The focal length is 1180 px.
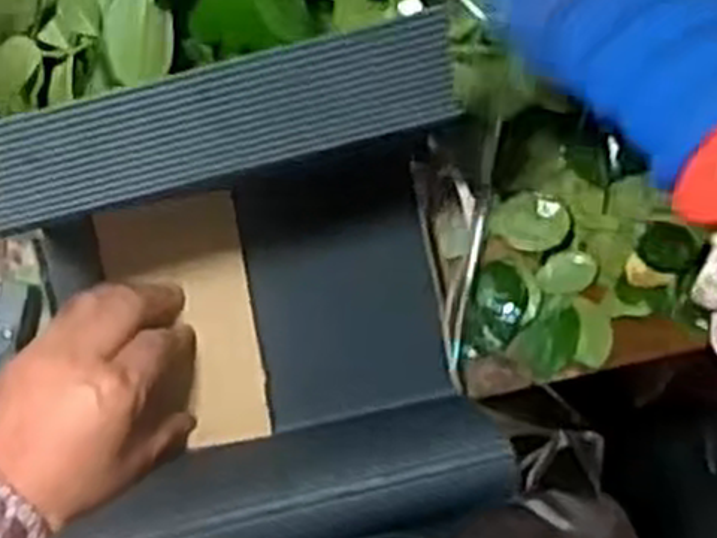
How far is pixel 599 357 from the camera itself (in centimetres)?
70.2

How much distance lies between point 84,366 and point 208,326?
10.2 cm

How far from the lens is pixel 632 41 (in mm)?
458

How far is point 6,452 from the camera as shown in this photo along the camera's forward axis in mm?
551

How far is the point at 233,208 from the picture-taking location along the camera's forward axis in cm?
65.6

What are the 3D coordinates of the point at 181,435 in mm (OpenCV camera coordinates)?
(-98, 91, 635)

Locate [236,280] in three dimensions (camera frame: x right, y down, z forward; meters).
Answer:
(-0.070, 0.006, 0.658)

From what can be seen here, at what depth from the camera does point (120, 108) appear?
491 mm

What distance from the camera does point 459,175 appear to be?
2.191 feet

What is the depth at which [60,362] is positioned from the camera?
57.5 cm

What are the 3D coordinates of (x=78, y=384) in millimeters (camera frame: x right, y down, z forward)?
(-138, 57, 566)

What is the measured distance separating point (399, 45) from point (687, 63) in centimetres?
11.6

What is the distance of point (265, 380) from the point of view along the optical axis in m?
0.660

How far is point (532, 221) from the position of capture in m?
0.687

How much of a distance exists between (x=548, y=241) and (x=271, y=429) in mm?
190
